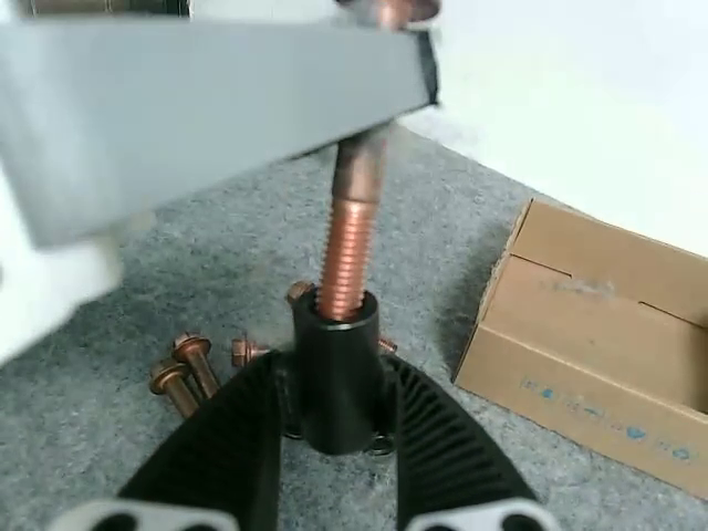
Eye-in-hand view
depth to the spot at pixel (666, 202):
42.5 centimetres
how much farther the spot at pixel (456, 186) is than the spot at pixel (658, 252):
12.5 centimetres
camera distance the spot at pixel (544, 155) minus the spot at pixel (324, 418):
36.0 centimetres
distance camera to the spot at pixel (589, 207):
46.8 centimetres
the spot at pixel (278, 288) depth from viewpoint:
32.6 centimetres
direct distance the spot at pixel (456, 186)–the spot at pixel (589, 207):
12.5 centimetres
